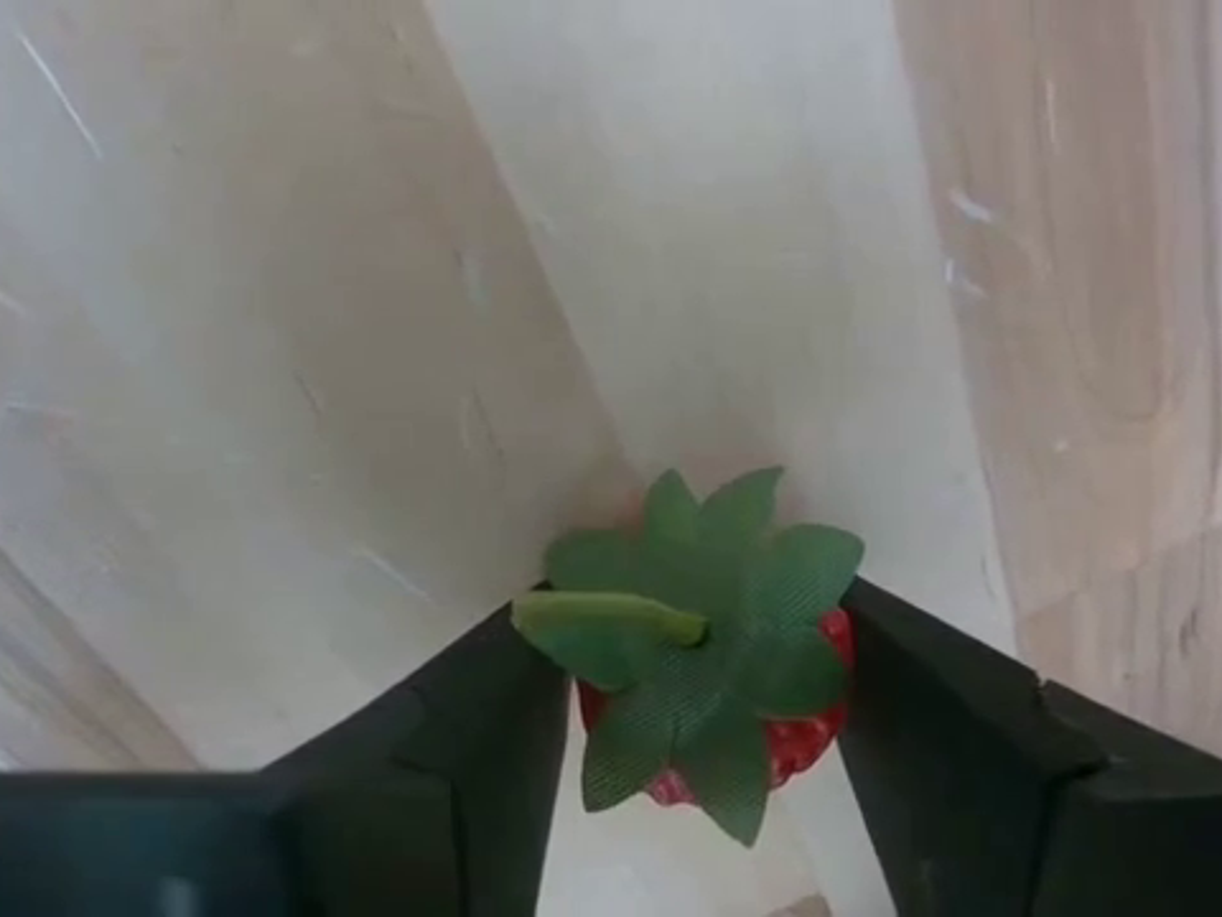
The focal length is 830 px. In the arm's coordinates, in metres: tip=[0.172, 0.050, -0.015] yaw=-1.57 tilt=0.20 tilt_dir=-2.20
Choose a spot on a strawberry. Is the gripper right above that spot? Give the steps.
Strawberry: at (706, 668)
Going straight down, the gripper lands at: (697, 606)
Offset right in the image ≈ -0.005 m
Offset up in the image ≈ 0.009 m, ignoring height (the point only appears below the landing spot because of the viewpoint)
Image right, in the arm's axes = (cos(yaw), sin(yaw)) = (cos(-1.57), sin(-1.57)) = (0.001, -1.000)
Image up, in the arm's axes = (-sin(yaw), cos(yaw)) = (1.000, 0.001)
Move = offset right · image right + offset up · image up = -0.005 · (0.001, -1.000) + 0.009 · (1.000, 0.001) = (0.009, 0.005) m
Target = tip + move = (0.172, 0.050) + (0.009, 0.005) = (0.181, 0.055) m
Distance to move = √(0.009² + 0.005²) = 0.010 m
Lined up (within 0.02 m)? 0.010 < 0.02, so yes
